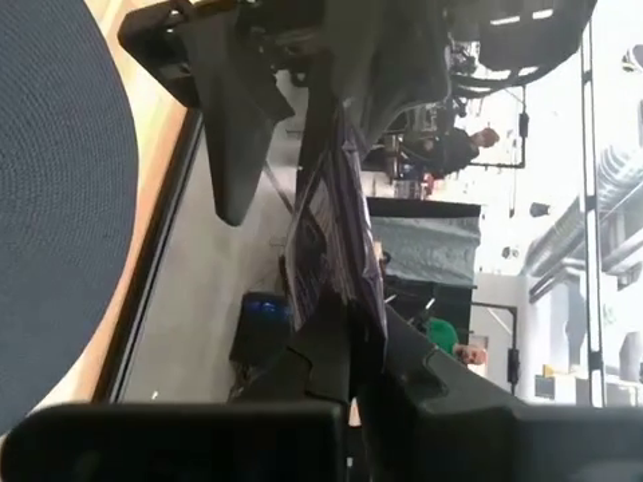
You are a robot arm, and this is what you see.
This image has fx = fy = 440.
1. Please report the distance between the lens and the spot at (x=83, y=139). In m, please.
0.369 meters
2. Estimate the real-world distance between the spot at (x=196, y=40) and the spot at (x=569, y=186). In m, please.
4.479 meters
3. Distance of the spot at (x=569, y=186) from the lens? In m, please.
4.010 meters
4. At what distance from the camera does the spot at (x=371, y=303) appear? In m, please.
0.084 meters
5. How far away from the viewer does the spot at (x=462, y=296) sit? In m, please.
3.789 meters
